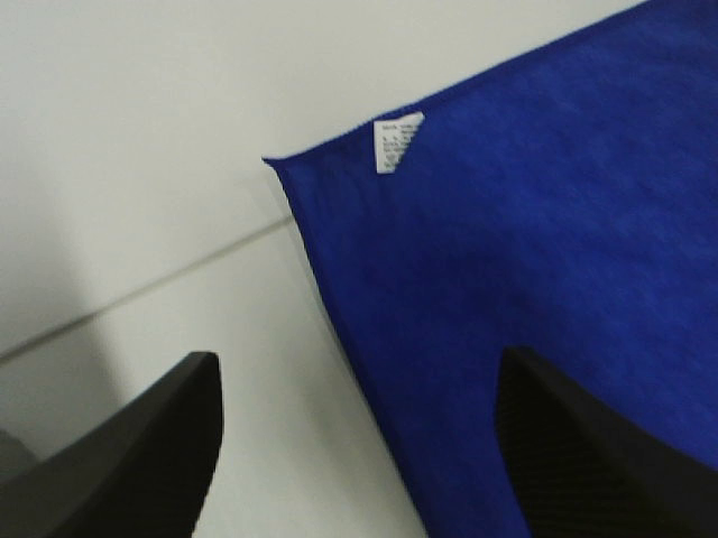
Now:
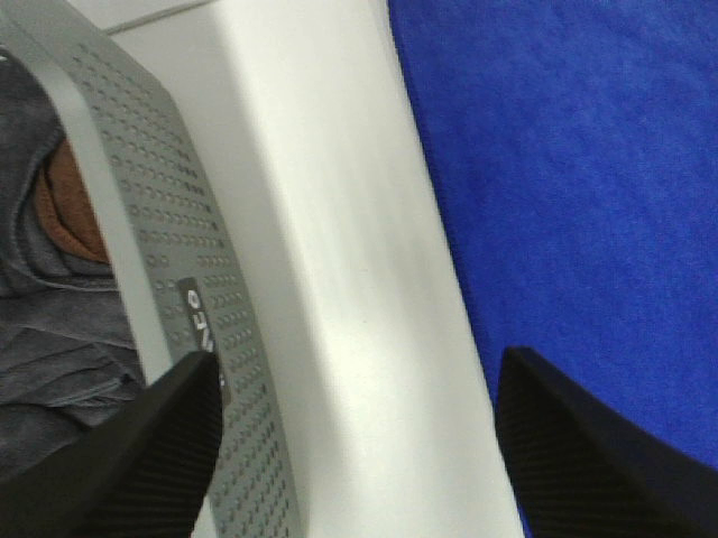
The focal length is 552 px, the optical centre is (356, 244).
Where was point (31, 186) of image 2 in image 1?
out of view
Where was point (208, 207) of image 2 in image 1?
out of view
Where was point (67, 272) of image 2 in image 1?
out of view
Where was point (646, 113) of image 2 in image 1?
[670, 344]
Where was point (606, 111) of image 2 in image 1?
[614, 351]
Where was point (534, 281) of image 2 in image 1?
out of view
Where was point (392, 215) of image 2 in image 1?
out of view
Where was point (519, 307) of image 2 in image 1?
out of view
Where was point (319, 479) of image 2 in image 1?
out of view
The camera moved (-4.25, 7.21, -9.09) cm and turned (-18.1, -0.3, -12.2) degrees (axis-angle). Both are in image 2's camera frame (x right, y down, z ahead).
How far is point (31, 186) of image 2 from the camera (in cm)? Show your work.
Match in image 1: out of view, so can't triangulate
Depth by eye ≈ 30.6 cm
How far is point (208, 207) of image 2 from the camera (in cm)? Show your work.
Match in image 1: out of view, so can't triangulate
Depth by eye ≈ 31.6 cm
